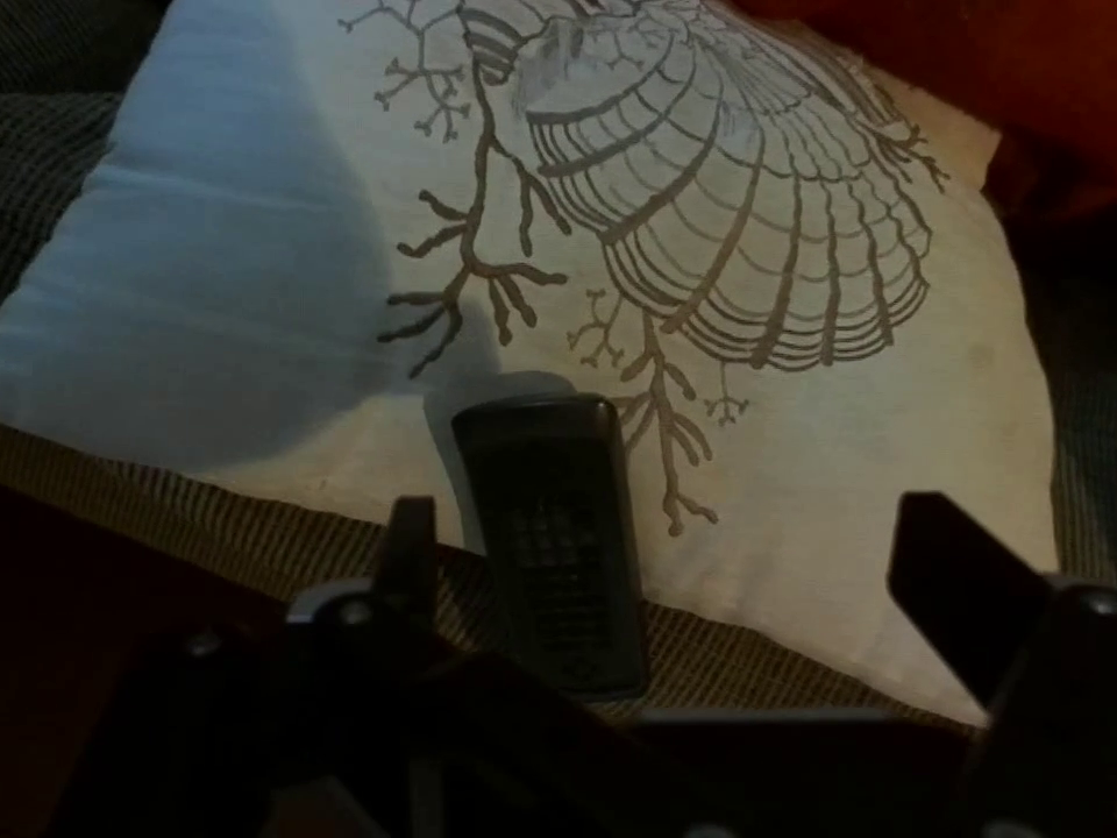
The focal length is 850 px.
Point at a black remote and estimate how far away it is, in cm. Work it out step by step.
Pixel: (561, 547)
Opposite edges: (488, 559), (633, 539)
Size in pixels = sqrt((633 - 488)**2 + (559 - 539)**2) = 146 px
True size ~ 5.1 cm
Distance from the camera = focal length * true size / size in pixels = 850 * 5.1 / 146 = 29.7 cm
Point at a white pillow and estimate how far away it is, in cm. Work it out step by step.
Pixel: (829, 466)
Opposite edges: (112, 138), (1053, 427)
Size in pixels = sqrt((1053 - 112)**2 + (427 - 138)**2) = 984 px
True size ~ 37.5 cm
Distance from the camera = focal length * true size / size in pixels = 850 * 37.5 / 984 = 32.4 cm
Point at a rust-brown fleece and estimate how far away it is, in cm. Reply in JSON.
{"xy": [1096, 105], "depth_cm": 43.5}
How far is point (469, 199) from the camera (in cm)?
29.2
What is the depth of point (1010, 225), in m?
0.587
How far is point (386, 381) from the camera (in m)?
0.285
